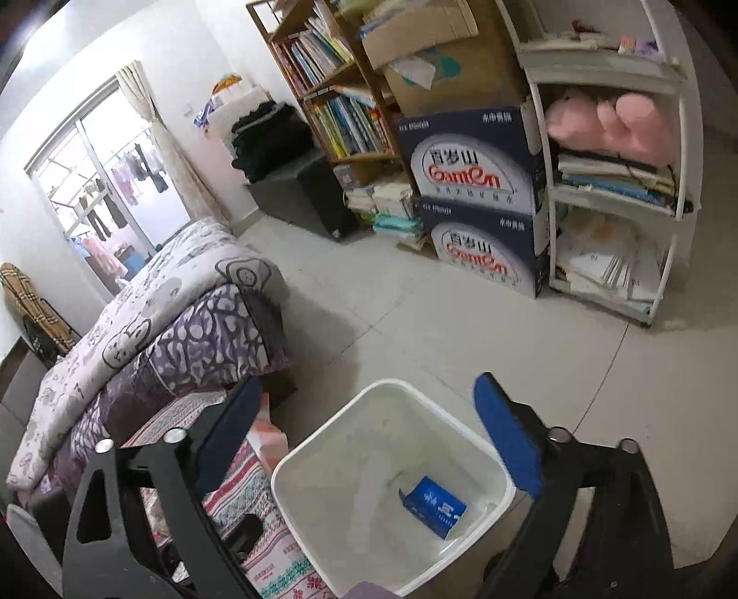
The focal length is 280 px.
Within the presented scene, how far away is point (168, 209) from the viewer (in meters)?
2.033

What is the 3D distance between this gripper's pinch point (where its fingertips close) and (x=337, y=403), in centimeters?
59.2

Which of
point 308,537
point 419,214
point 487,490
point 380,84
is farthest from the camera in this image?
point 419,214

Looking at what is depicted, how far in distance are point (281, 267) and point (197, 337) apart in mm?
910

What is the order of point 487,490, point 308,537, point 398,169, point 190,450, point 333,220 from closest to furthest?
point 190,450
point 308,537
point 487,490
point 398,169
point 333,220

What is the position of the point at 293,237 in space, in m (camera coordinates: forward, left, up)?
(1.630, 0.454, 0.380)

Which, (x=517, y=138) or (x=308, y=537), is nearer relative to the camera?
(x=308, y=537)

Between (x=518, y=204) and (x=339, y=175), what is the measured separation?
2.552 ft

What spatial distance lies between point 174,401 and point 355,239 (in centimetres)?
99.5

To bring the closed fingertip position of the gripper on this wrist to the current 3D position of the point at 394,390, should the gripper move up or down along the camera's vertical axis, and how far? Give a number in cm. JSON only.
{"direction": "down", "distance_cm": 7.5}

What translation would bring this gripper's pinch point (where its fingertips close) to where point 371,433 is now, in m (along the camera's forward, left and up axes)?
(0.231, -0.001, -0.145)

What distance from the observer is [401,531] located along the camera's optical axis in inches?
14.54

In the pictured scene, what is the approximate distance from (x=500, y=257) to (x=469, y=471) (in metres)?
0.511

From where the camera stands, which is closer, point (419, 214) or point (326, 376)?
point (326, 376)

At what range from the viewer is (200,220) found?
1510 mm

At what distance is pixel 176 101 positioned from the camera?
152.6 cm

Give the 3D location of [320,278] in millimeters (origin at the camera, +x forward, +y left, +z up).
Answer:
(1147, 201, 92)

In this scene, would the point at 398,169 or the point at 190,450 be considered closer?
the point at 190,450

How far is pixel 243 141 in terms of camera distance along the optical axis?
142.3 centimetres

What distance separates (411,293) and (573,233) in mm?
507

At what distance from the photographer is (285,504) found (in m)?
0.267

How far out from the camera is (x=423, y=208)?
0.792 meters

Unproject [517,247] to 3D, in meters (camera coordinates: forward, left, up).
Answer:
(0.598, -0.348, 0.127)

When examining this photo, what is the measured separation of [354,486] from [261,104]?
2.079m

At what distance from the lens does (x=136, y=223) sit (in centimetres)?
185.9

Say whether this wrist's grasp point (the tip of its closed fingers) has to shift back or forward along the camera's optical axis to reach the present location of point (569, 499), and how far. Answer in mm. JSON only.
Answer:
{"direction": "back", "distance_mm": 86}

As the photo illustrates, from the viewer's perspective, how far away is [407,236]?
2.957ft
